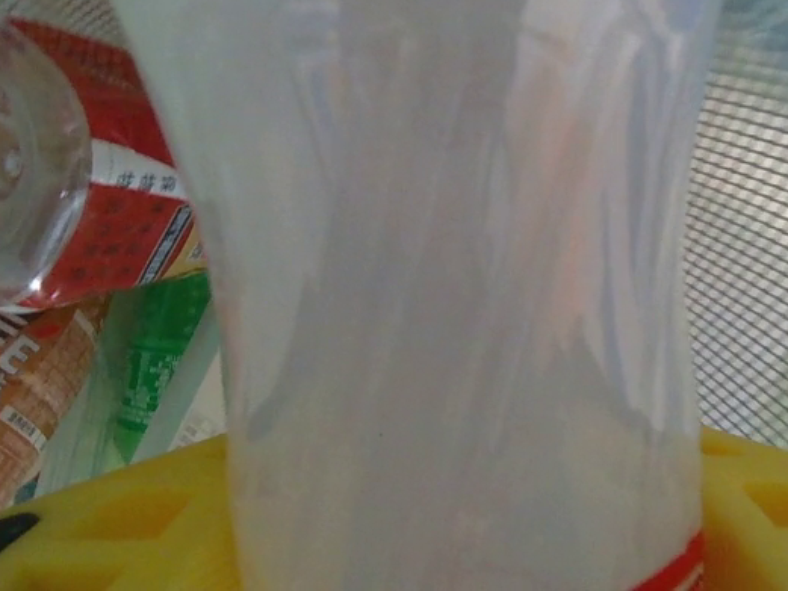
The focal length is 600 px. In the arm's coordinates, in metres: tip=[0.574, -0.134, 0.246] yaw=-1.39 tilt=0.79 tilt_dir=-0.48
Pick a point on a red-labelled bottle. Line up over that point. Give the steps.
Red-labelled bottle: at (121, 207)
Going straight down, the gripper lands at: (472, 448)
Offset right in the image ≈ -0.050 m
Offset up in the image ≈ 0.046 m
Image right, in the arm's axes = (cos(yaw), sin(yaw)) = (cos(-1.39), sin(-1.39)) = (0.180, -0.984)
Image up, in the arm's axes = (-sin(yaw), cos(yaw)) = (0.984, 0.180)
Move = offset right · image right + offset up · image up = -0.050 · (0.180, -0.984) + 0.046 · (0.984, 0.180) = (0.036, 0.057) m
Goal = tip + move = (0.574, -0.134) + (0.036, 0.057) = (0.610, -0.077) m
Distance to move = √(0.036² + 0.057²) = 0.067 m
Lined up before the move (within 0.02 m)? 0.067 ≥ 0.02, so no
